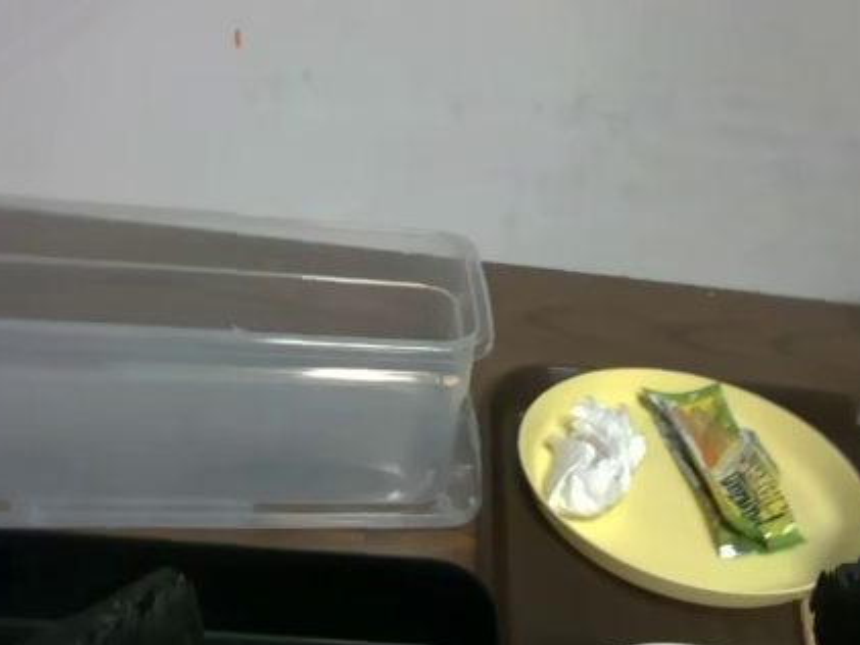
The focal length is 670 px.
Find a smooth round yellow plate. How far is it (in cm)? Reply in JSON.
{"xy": [646, 539], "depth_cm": 32.4}
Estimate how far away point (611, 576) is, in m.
0.309
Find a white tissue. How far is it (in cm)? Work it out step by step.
Pixel: (601, 448)
Endpoints: (548, 441), (633, 477)
Size in the image = sqrt((633 - 548)^2 + (477 - 441)^2) = 92 px
Actual size ≈ 4.8 cm
Depth = focal length * actual size / size in the image = 670 * 4.8 / 92 = 35.0 cm
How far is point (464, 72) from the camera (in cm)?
51.9
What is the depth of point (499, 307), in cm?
52.9
